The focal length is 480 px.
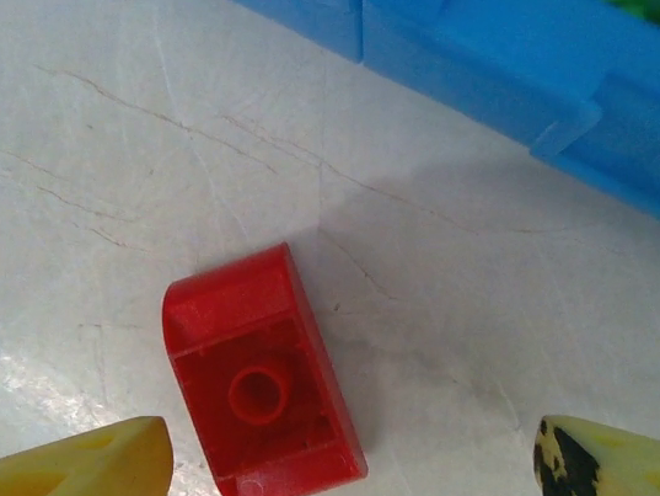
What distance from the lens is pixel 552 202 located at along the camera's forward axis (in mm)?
125

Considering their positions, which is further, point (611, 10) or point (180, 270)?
point (180, 270)

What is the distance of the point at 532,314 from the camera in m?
0.126

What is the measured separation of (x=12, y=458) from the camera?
7.4 cm

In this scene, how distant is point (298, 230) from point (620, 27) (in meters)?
0.084

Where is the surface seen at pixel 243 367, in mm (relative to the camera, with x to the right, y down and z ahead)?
(-20, 27, 111)

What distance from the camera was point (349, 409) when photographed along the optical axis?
0.426ft

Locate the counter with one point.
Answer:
[105, 111]

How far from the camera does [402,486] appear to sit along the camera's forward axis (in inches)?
5.07

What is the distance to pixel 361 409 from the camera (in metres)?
0.130

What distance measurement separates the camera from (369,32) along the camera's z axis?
0.087 m

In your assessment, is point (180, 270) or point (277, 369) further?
point (180, 270)

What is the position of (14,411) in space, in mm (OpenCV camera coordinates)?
(-90, 46, 137)

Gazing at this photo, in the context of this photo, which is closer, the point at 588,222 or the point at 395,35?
the point at 395,35

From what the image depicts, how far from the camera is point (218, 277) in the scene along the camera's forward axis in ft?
0.370

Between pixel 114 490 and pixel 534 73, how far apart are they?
9.0cm

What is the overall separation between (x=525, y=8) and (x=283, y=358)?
0.083m

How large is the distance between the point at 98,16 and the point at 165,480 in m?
0.120
